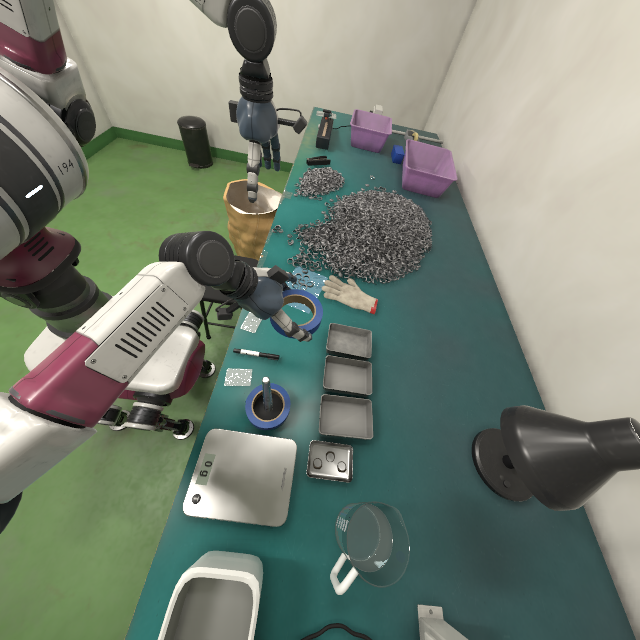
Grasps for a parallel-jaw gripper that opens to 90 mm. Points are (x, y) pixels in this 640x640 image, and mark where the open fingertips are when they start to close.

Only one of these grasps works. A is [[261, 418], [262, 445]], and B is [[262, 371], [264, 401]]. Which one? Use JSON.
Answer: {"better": "B", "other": "finger_hits_object"}

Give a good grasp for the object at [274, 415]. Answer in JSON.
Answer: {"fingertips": [[252, 383], [279, 382]]}

